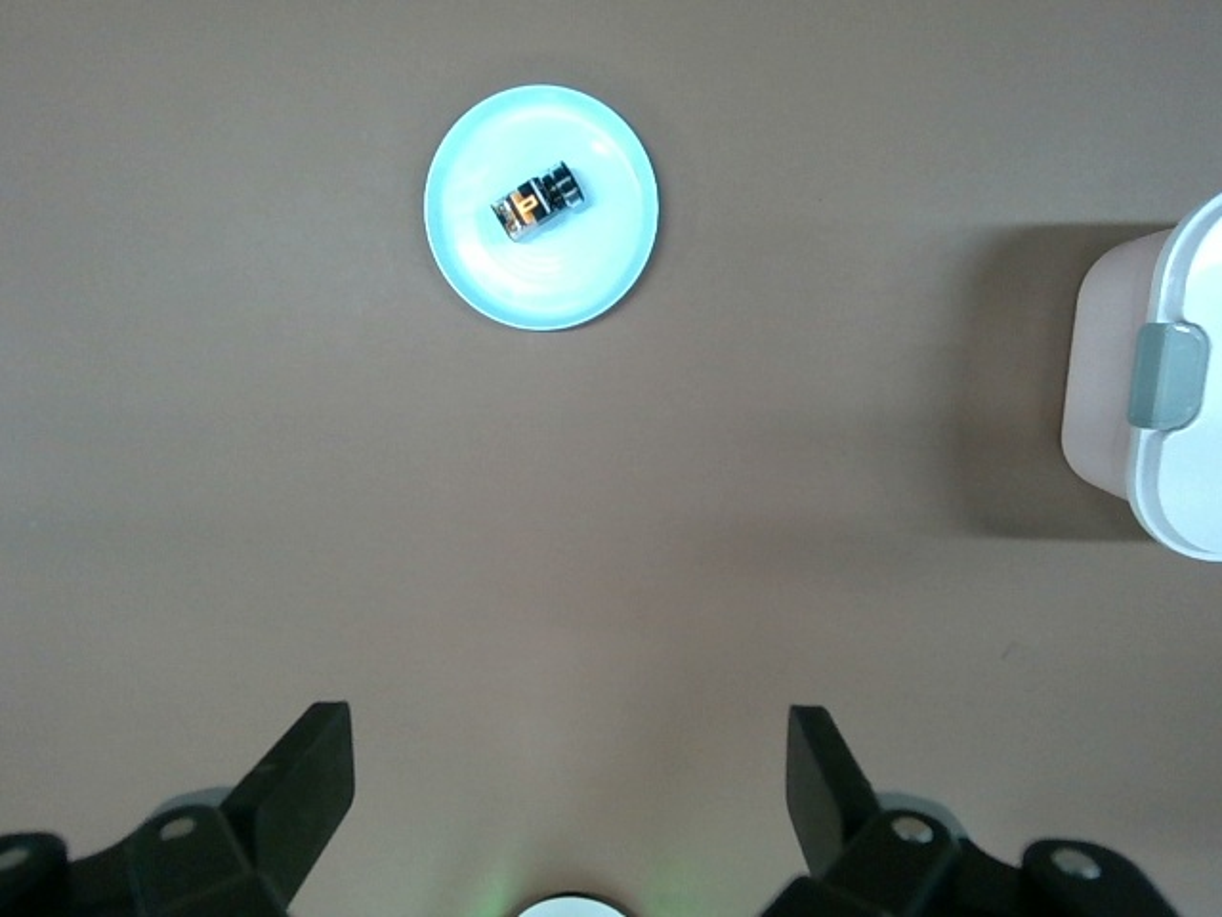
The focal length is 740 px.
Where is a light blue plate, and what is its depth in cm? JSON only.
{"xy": [558, 277], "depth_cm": 60.2}
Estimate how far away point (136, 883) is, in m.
0.095
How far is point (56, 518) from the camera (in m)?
0.660
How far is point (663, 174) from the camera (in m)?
0.589
